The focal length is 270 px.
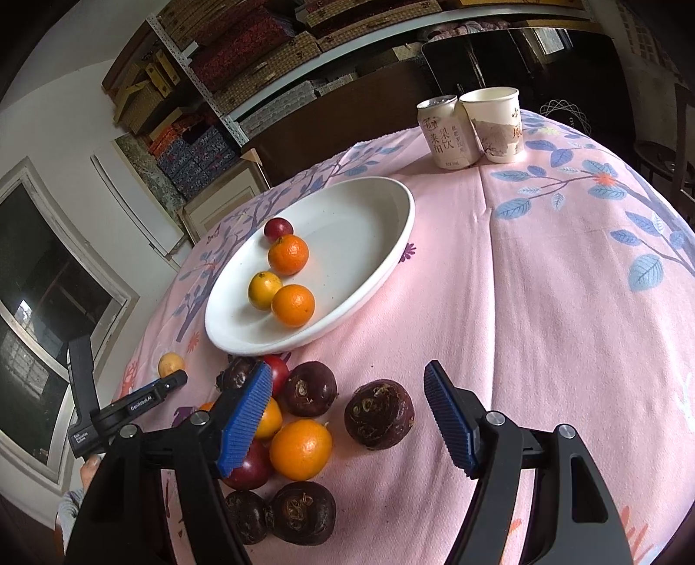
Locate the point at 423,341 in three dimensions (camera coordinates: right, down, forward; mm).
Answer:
(49, 30, 170)

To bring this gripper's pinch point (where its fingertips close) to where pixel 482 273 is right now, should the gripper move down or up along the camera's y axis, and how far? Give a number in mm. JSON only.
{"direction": "up", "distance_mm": 53}

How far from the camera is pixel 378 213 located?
11.27 inches

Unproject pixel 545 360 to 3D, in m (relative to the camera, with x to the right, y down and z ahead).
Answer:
(0.109, 0.035, 0.116)

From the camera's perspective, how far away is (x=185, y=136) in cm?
111.2

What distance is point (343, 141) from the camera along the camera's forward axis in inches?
39.20

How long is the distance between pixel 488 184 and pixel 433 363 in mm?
222

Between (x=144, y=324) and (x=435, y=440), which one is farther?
(x=144, y=324)

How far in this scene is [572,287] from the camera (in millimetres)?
127

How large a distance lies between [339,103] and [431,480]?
117.5 cm

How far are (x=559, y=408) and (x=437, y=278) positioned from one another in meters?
0.130

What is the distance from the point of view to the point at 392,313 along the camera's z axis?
0.198 metres

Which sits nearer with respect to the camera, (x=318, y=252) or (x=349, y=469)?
(x=349, y=469)

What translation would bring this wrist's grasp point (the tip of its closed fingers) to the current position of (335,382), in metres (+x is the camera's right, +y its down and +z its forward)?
(-0.011, 0.021, 0.045)

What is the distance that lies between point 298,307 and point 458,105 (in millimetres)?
281

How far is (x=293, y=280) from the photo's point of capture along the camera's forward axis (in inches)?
11.14

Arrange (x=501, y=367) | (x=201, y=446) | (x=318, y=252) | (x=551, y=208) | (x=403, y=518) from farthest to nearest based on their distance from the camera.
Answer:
(x=318, y=252) > (x=551, y=208) > (x=501, y=367) > (x=403, y=518) > (x=201, y=446)

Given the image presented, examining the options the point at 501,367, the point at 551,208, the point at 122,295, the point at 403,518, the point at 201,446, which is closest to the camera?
the point at 201,446

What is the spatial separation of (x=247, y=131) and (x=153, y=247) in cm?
80.9

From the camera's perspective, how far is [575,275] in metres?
0.130

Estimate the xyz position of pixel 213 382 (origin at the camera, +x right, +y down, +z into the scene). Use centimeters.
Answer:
(-14.3, 9.1, 24.7)

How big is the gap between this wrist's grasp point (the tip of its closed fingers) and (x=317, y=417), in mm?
65

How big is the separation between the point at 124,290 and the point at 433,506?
5.077ft

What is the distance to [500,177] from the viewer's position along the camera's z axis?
23.2 cm

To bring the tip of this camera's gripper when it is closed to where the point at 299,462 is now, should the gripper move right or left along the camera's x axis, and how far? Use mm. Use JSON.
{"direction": "left", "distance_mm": 29}

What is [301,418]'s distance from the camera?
0.173 m

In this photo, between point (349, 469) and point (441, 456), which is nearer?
point (441, 456)
